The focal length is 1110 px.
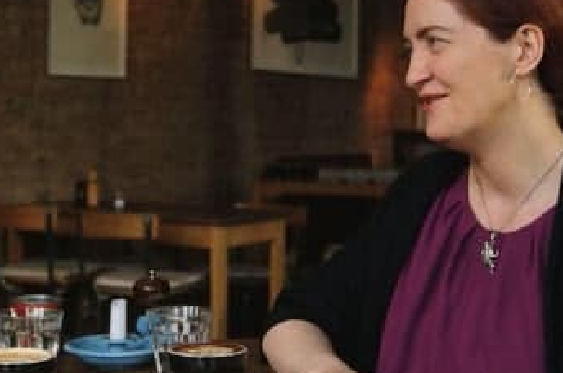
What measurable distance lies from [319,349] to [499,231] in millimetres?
322

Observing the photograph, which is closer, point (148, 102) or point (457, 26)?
point (457, 26)

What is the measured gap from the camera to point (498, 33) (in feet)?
5.26

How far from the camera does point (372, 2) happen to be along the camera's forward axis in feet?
33.2

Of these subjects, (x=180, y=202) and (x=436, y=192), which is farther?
(x=180, y=202)

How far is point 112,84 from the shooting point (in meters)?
6.98

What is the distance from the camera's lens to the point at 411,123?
11.2 meters

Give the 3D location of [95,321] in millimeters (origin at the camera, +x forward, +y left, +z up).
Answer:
(5677, 959, -700)

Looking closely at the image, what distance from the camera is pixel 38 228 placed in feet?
17.4

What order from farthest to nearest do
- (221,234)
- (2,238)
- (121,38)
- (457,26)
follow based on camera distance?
(121,38) > (2,238) > (221,234) > (457,26)

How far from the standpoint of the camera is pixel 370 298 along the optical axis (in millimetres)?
1800

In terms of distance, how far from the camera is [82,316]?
216 inches

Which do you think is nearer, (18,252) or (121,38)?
(18,252)

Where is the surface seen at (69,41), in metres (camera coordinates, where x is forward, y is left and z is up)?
(6.57, 1.27, 0.88)

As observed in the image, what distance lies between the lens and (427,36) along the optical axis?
1631mm

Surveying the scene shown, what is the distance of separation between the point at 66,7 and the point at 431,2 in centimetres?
516

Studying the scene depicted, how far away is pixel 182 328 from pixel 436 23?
0.58 meters

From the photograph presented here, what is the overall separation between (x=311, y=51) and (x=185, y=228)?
4.45m

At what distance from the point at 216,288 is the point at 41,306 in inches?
126

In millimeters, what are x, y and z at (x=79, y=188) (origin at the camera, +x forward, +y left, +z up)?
(5612, 1035, -14)

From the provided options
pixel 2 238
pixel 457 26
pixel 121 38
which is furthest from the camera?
pixel 121 38

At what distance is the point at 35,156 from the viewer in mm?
6362

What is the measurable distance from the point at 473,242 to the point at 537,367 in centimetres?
22
